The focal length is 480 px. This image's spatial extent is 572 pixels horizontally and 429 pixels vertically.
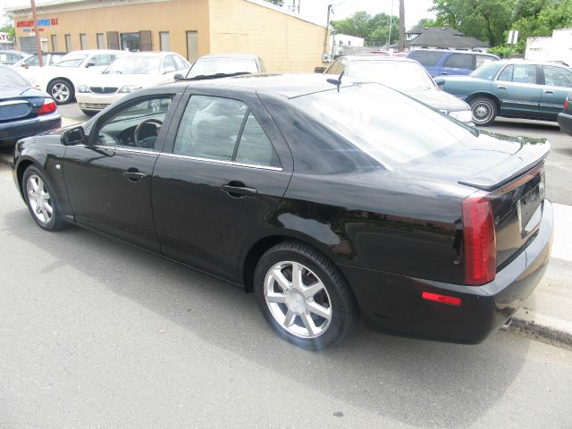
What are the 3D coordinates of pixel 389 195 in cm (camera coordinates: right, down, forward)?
(52, -10, 246)

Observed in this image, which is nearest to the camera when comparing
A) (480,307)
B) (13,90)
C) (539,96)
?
(480,307)

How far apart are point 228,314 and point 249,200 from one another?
3.10 ft

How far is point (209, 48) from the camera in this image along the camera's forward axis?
22656 mm

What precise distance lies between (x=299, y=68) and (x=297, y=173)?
1158 inches

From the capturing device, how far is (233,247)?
3.13m

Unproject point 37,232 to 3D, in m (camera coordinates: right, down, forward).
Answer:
(-2.52, 0.19, 4.90)

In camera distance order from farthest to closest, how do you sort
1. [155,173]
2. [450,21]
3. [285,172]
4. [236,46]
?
1. [450,21]
2. [236,46]
3. [155,173]
4. [285,172]

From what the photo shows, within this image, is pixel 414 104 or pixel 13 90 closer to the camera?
pixel 414 104

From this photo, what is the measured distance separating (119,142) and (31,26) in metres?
37.5

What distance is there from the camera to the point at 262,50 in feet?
86.1

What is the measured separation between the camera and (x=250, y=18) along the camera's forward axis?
962 inches

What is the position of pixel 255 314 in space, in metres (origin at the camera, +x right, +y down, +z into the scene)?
(-0.22, 0.71, 3.43)

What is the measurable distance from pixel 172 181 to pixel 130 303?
3.16 feet

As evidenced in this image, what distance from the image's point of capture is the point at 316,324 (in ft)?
9.73

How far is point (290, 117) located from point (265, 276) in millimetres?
993

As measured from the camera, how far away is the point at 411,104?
3.55 metres

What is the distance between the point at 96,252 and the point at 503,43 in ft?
180

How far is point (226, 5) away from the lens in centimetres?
2294

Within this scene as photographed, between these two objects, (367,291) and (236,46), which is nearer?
(367,291)

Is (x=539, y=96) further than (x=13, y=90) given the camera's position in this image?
Yes

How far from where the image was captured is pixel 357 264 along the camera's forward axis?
2.56 meters

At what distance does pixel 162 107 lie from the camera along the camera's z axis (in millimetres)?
3648
